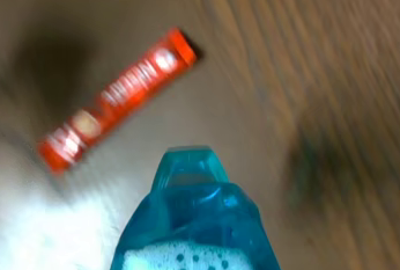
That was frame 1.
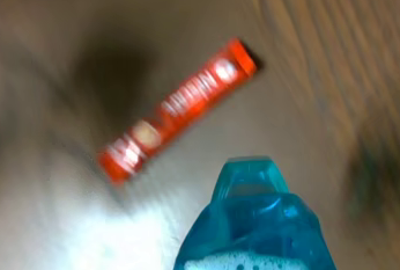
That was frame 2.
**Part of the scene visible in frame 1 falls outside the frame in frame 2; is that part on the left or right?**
Right.

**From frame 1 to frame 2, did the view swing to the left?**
Yes.

